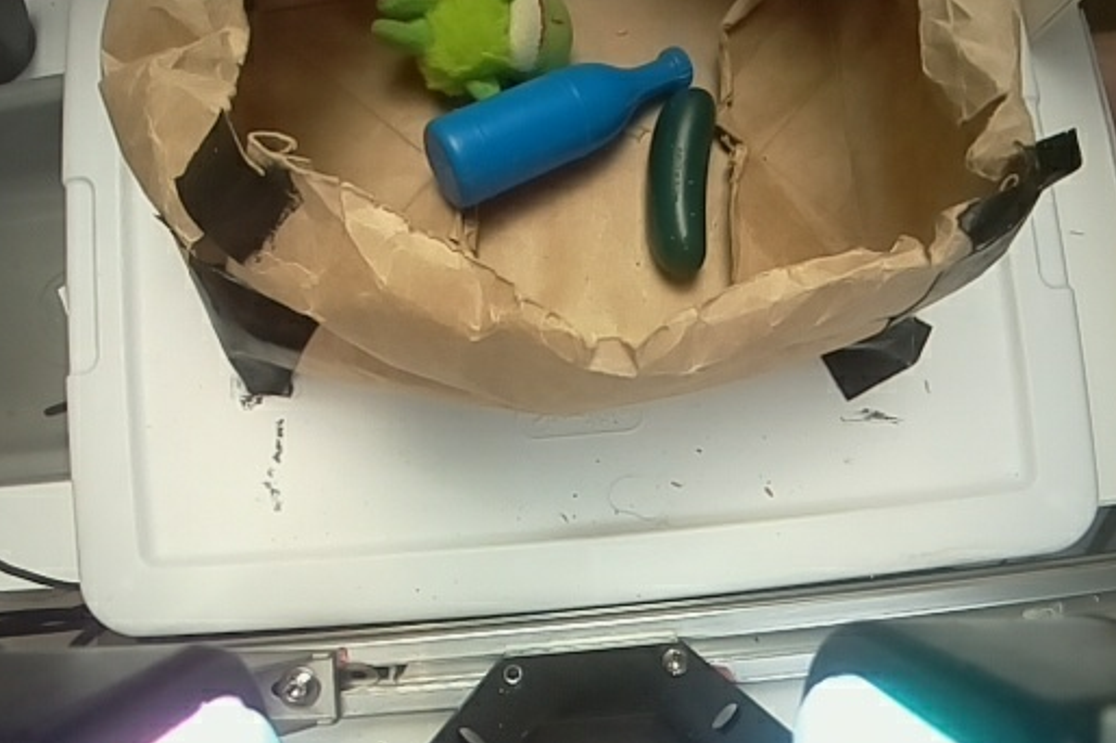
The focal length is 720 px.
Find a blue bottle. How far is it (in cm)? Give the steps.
Location: (541, 124)
Edges: (544, 77), (578, 157)
Size in the image = sqrt((578 - 544)^2 + (157 - 77)^2) = 87 px
Actual size: about 3.1 cm
Depth = focal length * actual size / size in the image = 720 * 3.1 / 87 = 25.7 cm
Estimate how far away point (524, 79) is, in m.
0.272
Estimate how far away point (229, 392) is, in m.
0.282
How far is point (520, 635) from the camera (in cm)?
27.0
